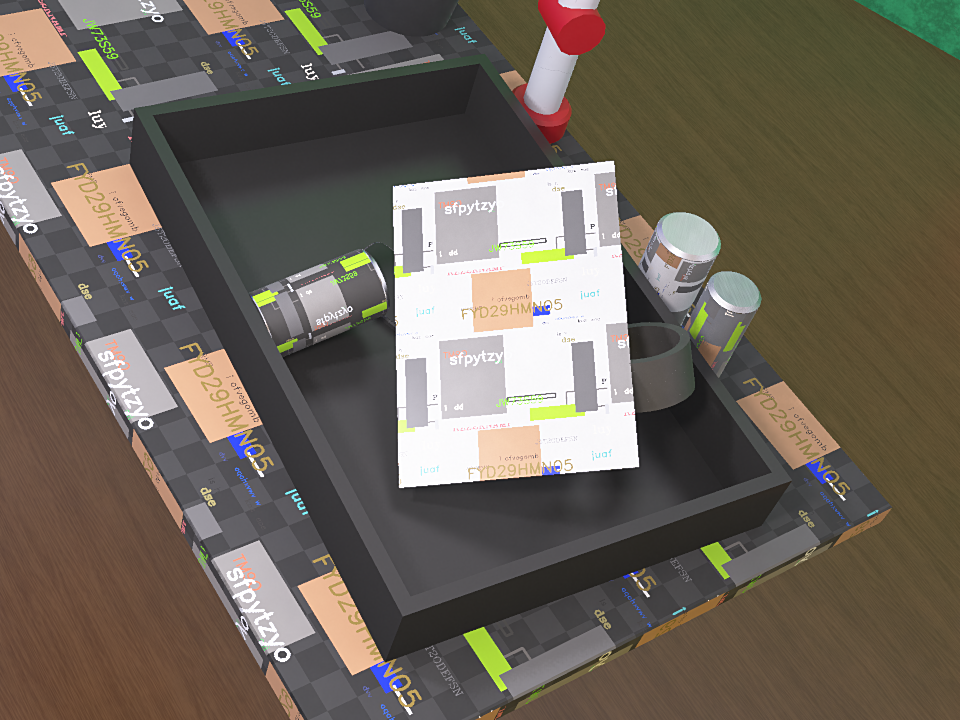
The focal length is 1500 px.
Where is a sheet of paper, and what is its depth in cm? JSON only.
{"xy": [511, 327], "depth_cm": 134.6}
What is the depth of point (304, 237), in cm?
150.0
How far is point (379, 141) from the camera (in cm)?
161.8
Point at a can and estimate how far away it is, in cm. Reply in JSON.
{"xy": [722, 317], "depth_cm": 140.1}
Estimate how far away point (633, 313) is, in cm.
148.4
